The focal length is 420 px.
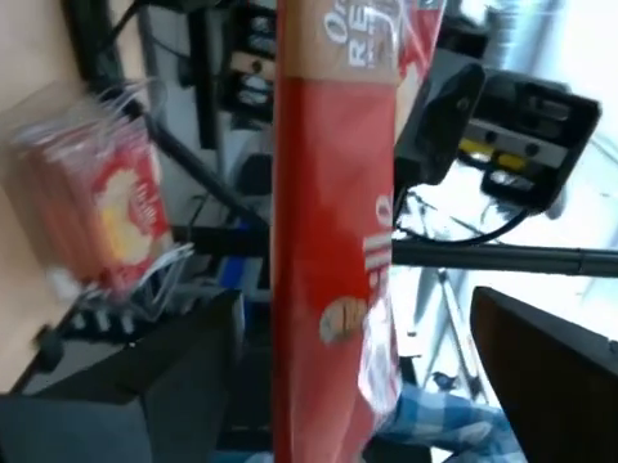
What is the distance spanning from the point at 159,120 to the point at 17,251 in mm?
218

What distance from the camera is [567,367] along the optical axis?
2.76 inches

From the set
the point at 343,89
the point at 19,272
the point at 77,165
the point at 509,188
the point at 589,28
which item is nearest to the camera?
the point at 343,89

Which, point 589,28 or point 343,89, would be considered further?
point 589,28

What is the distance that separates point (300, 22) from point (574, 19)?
13.110 feet

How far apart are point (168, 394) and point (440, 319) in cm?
388.1

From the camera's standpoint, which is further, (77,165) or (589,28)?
(589,28)

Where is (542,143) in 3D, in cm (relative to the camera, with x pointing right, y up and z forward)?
(11.1, 4.2, 19.5)

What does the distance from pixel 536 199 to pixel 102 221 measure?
0.376 meters

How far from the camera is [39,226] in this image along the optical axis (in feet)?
1.361

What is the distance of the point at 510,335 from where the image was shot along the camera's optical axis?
87 millimetres

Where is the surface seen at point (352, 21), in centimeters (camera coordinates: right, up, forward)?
(0.9, 4.6, 9.0)

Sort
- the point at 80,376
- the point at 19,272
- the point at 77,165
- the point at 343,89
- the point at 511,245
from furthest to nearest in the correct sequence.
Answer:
the point at 511,245 > the point at 19,272 > the point at 77,165 > the point at 343,89 > the point at 80,376

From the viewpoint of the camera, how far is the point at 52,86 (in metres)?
0.439

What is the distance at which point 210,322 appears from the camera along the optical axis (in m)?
0.085

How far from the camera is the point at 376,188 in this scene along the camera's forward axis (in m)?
0.097

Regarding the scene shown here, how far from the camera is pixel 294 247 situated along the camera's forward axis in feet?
0.295

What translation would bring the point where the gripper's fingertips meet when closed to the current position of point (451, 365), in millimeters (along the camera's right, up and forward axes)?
(1183, -1110, 3346)

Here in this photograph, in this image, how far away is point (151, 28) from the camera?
2.163ft

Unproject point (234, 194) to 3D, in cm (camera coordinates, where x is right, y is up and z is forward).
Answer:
(-10.2, 5.1, 58.2)

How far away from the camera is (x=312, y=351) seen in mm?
92

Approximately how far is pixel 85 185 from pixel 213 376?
0.346m

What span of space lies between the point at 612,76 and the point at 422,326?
237.0 centimetres

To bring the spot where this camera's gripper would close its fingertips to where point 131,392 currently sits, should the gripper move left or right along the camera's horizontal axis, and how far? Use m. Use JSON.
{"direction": "left", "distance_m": 0.037}

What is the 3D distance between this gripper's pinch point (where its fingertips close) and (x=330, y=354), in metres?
0.018

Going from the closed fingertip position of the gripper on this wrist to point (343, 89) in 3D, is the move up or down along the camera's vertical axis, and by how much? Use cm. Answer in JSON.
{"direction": "up", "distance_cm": 5.1}

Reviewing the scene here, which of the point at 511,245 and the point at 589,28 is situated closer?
the point at 511,245
